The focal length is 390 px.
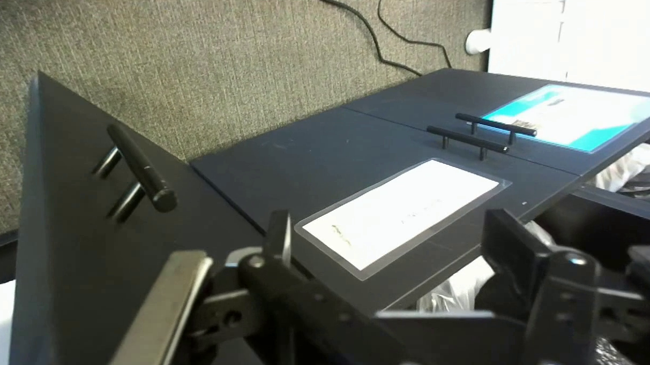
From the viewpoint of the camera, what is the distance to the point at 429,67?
4.210 ft

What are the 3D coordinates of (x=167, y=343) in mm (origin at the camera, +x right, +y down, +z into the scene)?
(-33, 34, 81)

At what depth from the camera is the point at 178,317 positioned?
0.294 ft

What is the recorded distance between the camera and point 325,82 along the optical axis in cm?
107.8

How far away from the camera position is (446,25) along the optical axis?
1.266 meters

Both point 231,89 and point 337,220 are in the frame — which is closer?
point 337,220

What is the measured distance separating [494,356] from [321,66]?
3.393ft

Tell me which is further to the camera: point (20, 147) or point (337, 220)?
point (20, 147)

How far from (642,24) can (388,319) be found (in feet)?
4.237

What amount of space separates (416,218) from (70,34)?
0.716m

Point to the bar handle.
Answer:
(141, 165)

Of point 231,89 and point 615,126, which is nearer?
point 615,126

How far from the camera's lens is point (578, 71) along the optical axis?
45.71 inches

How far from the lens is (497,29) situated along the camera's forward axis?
1.328 m

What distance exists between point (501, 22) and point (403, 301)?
123.3 centimetres

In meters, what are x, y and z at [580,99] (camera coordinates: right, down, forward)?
(0.484, -0.158, 0.757)

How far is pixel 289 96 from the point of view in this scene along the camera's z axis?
3.375 ft

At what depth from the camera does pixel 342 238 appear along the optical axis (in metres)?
0.491
